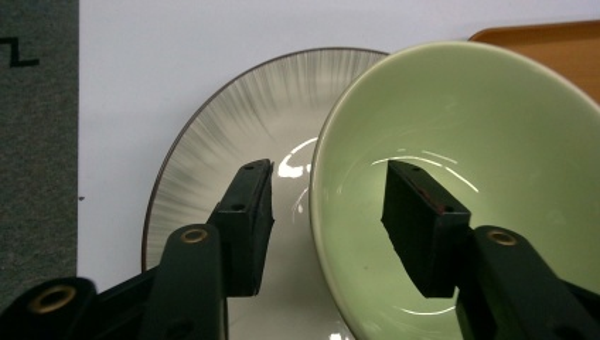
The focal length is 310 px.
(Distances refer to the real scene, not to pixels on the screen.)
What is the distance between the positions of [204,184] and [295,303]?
6.7cm

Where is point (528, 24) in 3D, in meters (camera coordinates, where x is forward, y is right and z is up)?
(0.221, 0.166, 0.106)

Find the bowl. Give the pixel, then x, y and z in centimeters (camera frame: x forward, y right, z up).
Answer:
(494, 163), at (14.1, 9.0, 0.3)

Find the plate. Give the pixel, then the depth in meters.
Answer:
(241,121), 0.147 meters

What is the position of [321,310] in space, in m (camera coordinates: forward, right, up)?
(0.140, 0.010, -0.064)

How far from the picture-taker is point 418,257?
3.13 inches

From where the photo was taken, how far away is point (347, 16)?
19.7 centimetres

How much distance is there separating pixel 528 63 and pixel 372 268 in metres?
0.10

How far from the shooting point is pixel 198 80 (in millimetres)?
169

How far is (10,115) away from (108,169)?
87.1 centimetres

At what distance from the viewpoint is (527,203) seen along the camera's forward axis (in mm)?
136

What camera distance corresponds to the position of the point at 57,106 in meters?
0.77

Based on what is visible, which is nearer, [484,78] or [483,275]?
[483,275]

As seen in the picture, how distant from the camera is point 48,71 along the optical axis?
0.79 metres

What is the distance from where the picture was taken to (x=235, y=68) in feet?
0.57

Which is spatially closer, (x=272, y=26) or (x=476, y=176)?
(x=476, y=176)

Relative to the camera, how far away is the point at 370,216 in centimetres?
14.9

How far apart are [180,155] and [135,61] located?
3.10 inches

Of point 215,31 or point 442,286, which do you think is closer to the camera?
point 442,286
